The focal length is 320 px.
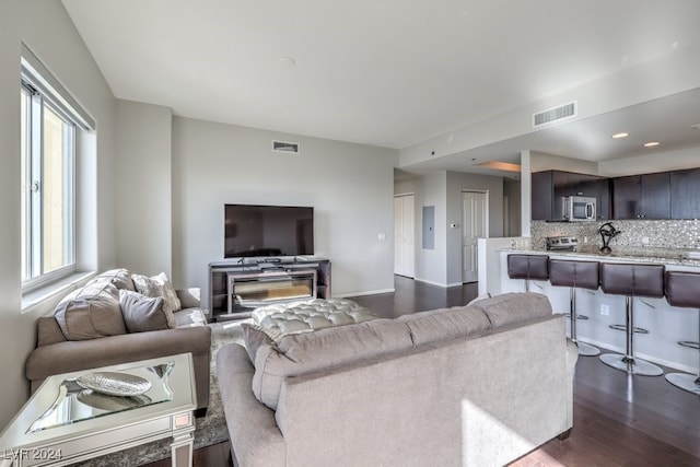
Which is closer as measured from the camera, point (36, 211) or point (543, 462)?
point (543, 462)

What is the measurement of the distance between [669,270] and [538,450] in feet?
6.87

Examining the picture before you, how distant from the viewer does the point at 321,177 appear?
5.38 m

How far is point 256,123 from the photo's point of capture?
182 inches

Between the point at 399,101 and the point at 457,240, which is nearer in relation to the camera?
the point at 399,101

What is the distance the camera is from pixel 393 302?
5.31 metres

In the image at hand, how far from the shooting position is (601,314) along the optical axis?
11.4 ft

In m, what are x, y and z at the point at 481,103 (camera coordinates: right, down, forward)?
(1.58, -1.56, 3.84)

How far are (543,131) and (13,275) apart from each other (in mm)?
4742

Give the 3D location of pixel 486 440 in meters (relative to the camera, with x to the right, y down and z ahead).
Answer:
(0.63, 0.96, 1.49)

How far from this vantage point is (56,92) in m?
2.14

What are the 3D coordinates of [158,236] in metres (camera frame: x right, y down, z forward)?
(-2.42, 0.04, 4.03)

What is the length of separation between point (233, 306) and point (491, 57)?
407cm

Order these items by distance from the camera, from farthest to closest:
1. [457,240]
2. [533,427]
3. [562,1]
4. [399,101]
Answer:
1. [457,240]
2. [399,101]
3. [562,1]
4. [533,427]

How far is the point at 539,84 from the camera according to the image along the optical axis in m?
3.31

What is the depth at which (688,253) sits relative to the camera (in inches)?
175

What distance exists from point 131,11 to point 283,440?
290 cm

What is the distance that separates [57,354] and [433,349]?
1938 mm

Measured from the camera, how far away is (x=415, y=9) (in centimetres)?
221

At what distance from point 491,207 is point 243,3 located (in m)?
6.53

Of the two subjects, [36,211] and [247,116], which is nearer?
[36,211]

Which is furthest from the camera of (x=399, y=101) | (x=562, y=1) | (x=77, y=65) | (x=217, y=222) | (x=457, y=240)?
(x=457, y=240)

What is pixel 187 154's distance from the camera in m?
4.45
